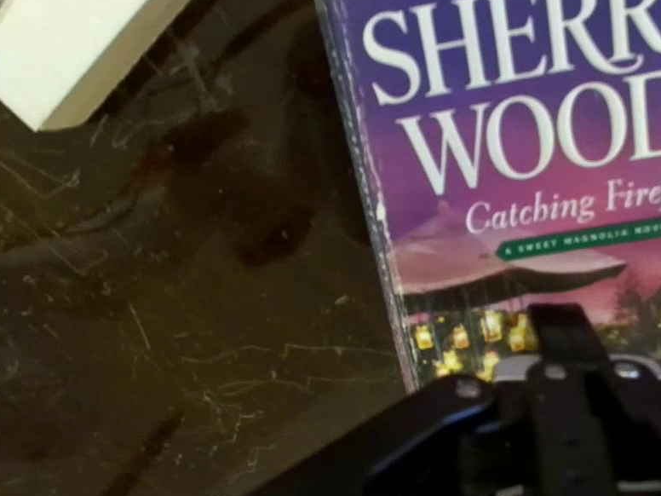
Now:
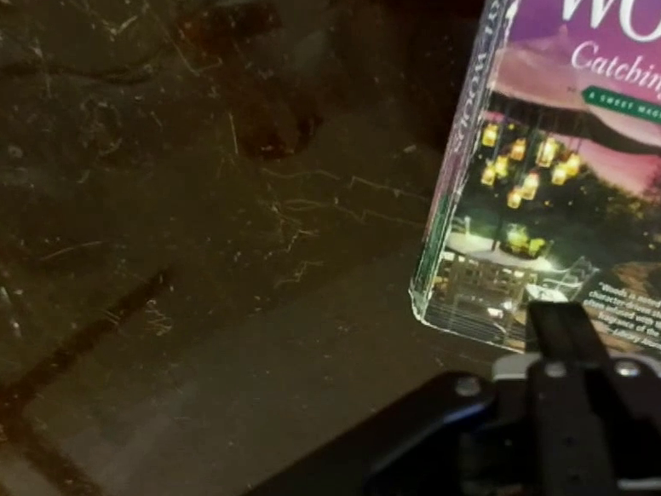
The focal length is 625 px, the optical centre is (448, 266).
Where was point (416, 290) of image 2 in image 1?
hidden
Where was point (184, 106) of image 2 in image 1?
[77, 311]
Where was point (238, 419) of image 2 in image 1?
out of view
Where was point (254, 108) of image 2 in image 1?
[155, 296]
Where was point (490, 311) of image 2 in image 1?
hidden
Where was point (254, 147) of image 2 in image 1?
[167, 335]
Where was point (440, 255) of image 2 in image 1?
hidden
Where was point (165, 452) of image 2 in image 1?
out of view
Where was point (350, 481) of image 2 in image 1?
on the gripper
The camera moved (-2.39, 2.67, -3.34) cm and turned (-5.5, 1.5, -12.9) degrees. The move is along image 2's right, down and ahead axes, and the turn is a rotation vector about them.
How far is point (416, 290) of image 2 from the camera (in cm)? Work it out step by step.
In image 1: hidden, so can't triangulate
Estimated depth: about 22.4 cm
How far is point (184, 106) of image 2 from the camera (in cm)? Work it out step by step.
In image 1: (77, 311)
Lens distortion: small
Without the rotation = (77, 311) rotated by (5.5, -1.5, 12.9) degrees = (59, 164)
Parallax in x = 59 - 184 = -125 px
Pixels from centre = 59 - 448 = -389 px
Depth = (focal length * move right - pixels from centre * move ahead) / parallax = (625 * (-2.39) - (-389) * (-3.34)) / (-125) = (-1493.75 - 1299.26) / (-125) = -2793.01 / (-125) = 22.3 cm
